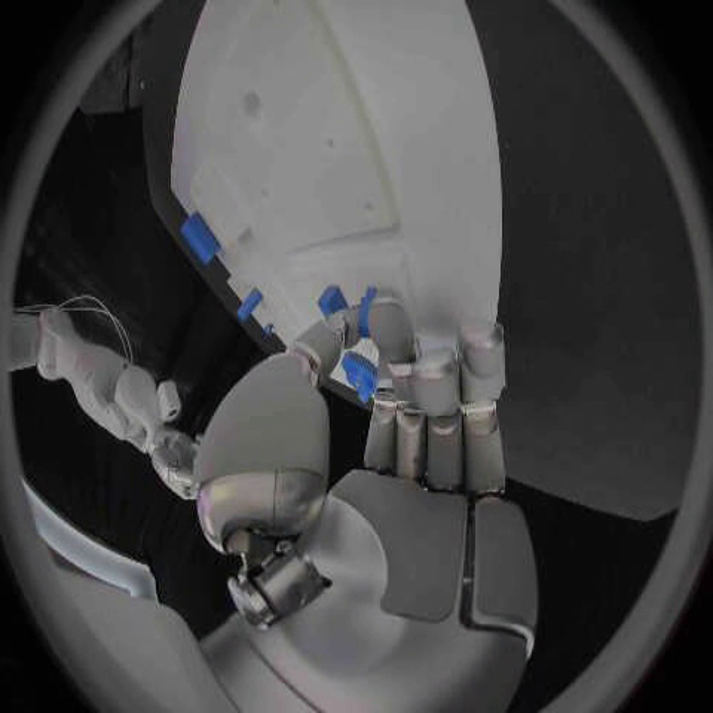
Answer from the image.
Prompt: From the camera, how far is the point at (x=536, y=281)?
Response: 7.9 centimetres

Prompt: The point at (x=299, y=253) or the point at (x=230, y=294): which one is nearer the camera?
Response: the point at (x=299, y=253)

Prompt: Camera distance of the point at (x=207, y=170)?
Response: 13.1 centimetres

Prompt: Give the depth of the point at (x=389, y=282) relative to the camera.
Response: 11.7 centimetres

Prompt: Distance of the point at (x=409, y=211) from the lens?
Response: 8.8 centimetres

